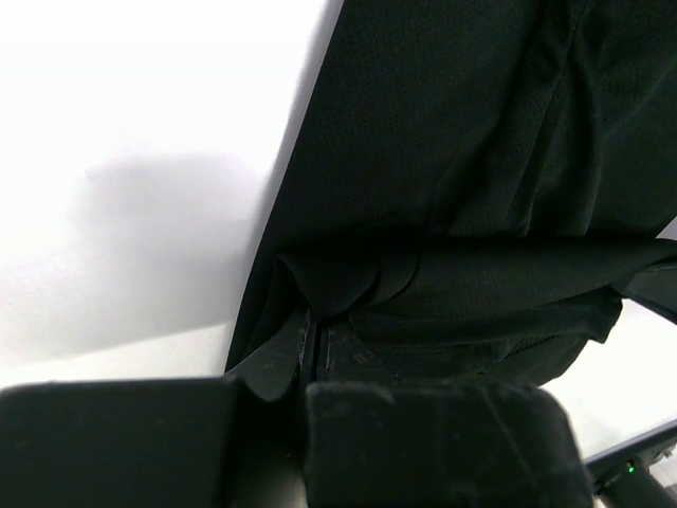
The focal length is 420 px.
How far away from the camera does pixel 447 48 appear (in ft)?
0.38

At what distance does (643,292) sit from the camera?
208 mm

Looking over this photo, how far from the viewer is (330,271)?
0.457 ft

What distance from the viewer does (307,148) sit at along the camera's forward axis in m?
0.12

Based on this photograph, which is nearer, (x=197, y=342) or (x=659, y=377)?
(x=197, y=342)

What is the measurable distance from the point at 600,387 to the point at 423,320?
0.23m

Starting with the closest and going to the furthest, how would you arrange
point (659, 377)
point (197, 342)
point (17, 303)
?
point (17, 303)
point (197, 342)
point (659, 377)

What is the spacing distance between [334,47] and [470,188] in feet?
0.25

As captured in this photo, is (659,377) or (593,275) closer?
(593,275)

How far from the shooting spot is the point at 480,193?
0.15 m

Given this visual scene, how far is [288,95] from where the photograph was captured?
10.4cm

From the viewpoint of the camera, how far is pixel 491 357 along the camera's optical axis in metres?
0.21

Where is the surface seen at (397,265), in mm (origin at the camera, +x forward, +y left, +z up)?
(151, -20, -2)

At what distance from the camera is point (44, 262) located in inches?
4.15

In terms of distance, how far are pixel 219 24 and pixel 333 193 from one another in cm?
5.8

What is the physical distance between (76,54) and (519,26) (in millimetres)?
118

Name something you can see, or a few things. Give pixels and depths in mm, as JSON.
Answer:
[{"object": "cloth", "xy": [444, 191], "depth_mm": 150}]

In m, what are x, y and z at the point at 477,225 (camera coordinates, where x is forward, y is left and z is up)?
(0.163, -0.054, 0.013)
